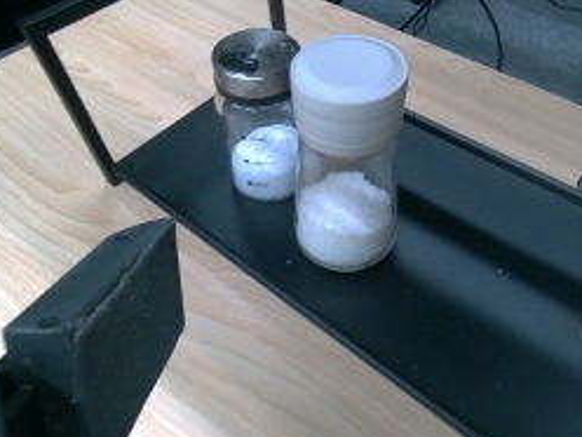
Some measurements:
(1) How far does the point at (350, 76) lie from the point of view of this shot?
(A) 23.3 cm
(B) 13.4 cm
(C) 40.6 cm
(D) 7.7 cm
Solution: A
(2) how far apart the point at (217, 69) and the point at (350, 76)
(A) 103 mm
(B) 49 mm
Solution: A
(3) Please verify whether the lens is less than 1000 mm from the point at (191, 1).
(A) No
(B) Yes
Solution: B
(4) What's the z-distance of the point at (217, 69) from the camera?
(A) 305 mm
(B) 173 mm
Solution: A
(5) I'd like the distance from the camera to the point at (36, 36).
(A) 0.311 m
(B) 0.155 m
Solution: A
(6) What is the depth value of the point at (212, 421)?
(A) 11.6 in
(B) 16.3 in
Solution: A
